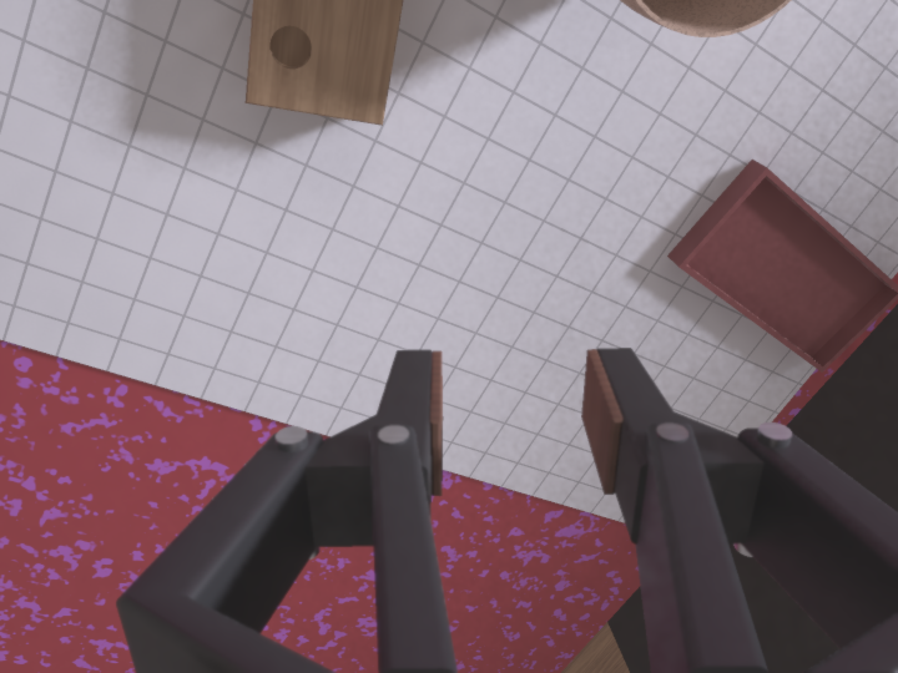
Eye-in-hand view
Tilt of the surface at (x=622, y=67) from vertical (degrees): 90 deg
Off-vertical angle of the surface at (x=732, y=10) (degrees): 4 deg
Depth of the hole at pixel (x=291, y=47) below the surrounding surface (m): 0.004 m
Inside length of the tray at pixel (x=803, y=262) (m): 0.093 m
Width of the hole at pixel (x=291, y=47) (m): 0.011 m
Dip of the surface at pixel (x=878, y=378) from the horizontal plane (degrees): 90 deg
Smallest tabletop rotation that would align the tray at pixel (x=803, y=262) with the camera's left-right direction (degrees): 37 deg
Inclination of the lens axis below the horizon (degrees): 57 deg
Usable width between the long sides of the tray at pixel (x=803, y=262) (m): 0.042 m
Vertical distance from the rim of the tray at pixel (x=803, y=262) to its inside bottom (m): 0.008 m
